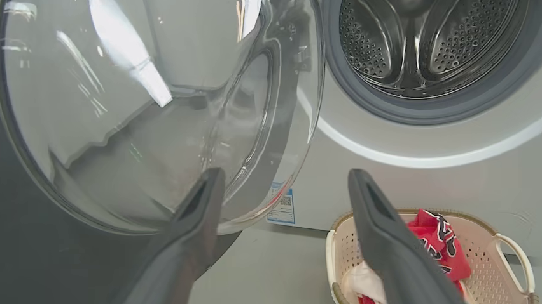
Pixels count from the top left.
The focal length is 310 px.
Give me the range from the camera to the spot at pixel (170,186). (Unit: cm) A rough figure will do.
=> The distance from the camera to the spot at pixel (170,186) is 26 cm.
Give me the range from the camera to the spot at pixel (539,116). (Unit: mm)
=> The spot at pixel (539,116) has a depth from the camera of 428 mm.
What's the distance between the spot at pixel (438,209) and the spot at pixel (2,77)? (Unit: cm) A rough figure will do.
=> In the real scene, the spot at pixel (438,209) and the spot at pixel (2,77) are separated by 59 cm, point to point.
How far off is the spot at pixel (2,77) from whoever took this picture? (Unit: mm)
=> The spot at pixel (2,77) sits 163 mm from the camera.
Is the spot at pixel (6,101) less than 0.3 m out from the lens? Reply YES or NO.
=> YES
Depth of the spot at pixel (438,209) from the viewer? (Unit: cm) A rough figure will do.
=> From the lens, the spot at pixel (438,209) is about 54 cm away.
